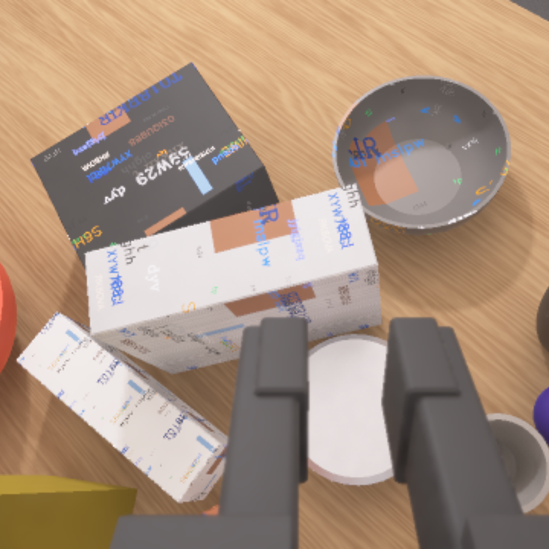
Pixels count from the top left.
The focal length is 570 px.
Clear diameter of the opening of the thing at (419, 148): 10.8 centimetres
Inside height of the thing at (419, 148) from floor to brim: 3.7 centimetres
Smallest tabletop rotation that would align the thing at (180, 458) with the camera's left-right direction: 37 degrees
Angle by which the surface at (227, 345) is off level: 90 degrees
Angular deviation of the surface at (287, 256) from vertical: 90 degrees
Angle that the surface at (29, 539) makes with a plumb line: 0 degrees
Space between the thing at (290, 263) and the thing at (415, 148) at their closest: 1.7 centimetres
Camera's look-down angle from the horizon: 68 degrees
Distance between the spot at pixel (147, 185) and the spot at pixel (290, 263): 12.1 centimetres
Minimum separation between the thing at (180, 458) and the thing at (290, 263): 0.9 centimetres
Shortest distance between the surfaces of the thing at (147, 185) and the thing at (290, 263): 0.9 centimetres
